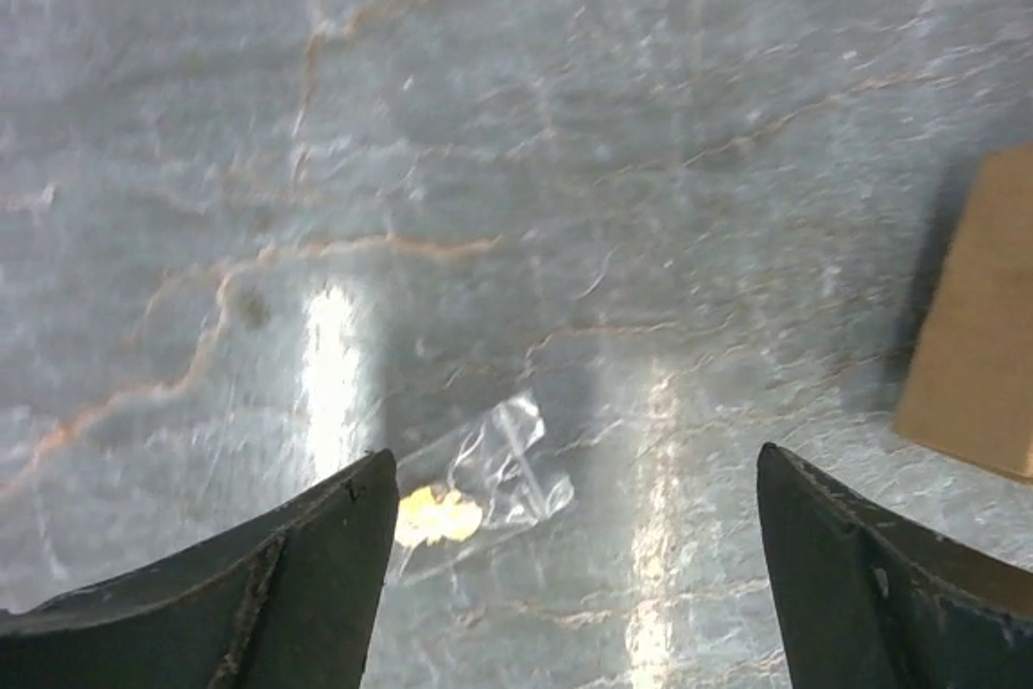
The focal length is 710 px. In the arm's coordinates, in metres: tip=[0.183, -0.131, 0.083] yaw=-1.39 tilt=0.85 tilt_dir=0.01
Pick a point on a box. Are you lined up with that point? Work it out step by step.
Box: pixel (1026, 386)
Going straight down, the gripper lands at: (533, 435)
Gap right in the image ≈ 0.125 m
Gap up in the image ≈ 0.015 m
Image right, in the arm's axes = (cos(yaw), sin(yaw)) = (cos(-1.39), sin(-1.39)) = (0.180, -0.984)
Image up, in the arm's axes = (-sin(yaw), cos(yaw)) = (0.984, 0.180)
Move = gap right · image right + gap up · image up = 0.125 · (0.180, -0.984) + 0.015 · (0.984, 0.180) = (0.037, -0.120) m
New position = tip + move = (0.183, -0.131) + (0.037, -0.120) = (0.220, -0.251) m
Distance to move = √(0.037² + (-0.120)²) = 0.126 m
Lined up (within 0.02 m)? 0.126 ≥ 0.02, so no
